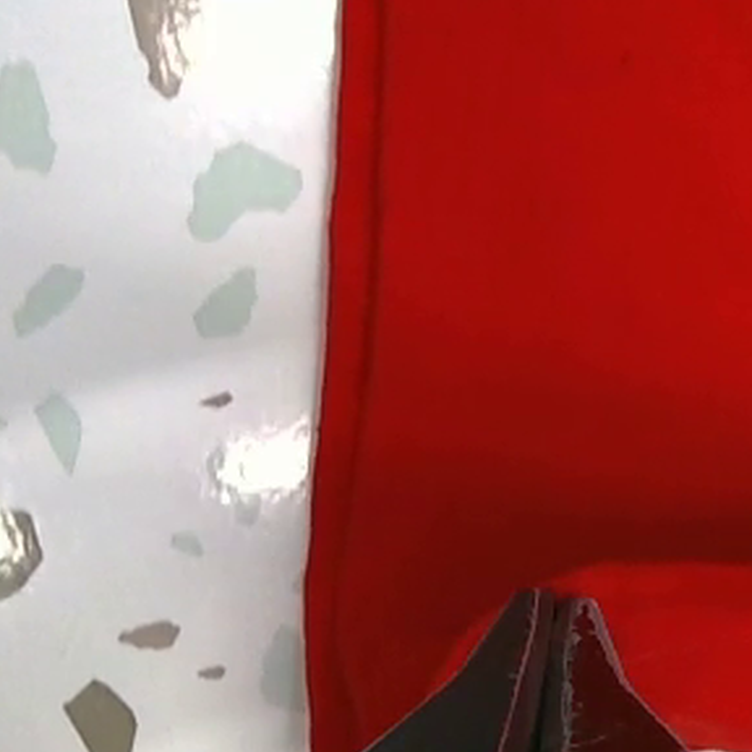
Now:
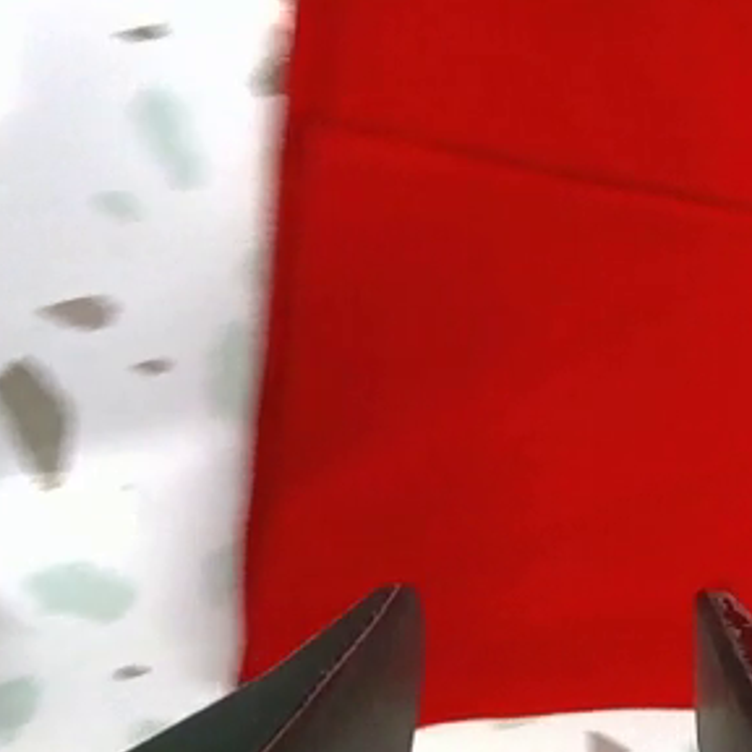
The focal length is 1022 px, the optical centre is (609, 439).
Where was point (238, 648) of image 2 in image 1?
out of view
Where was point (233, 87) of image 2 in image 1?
[288, 439]
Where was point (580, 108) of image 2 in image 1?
[586, 422]
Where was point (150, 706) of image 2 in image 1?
out of view
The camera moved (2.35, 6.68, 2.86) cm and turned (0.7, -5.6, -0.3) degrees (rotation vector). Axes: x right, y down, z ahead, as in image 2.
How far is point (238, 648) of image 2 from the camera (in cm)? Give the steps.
Same point in image 1: out of view, so can't triangulate
Depth ≈ 22.0 cm
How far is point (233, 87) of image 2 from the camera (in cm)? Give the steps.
Same point in image 1: (288, 439)
Lens distortion: small
Corrected for the turn = (288, 439) rotated by (-0.7, 5.6, 0.3) degrees = (395, 450)
Parallax in y = 450 - 87 = 363 px
Pixels from centre = 450 - 439 = 11 px
Depth = (focal length · move down - pixels from centre · move ahead) / parallax = (1022 · 6.68 - 11 · 2.86) / 363 = (6826.96 - 31.46) / 363 = 6795.5 / 363 = 18.7 cm
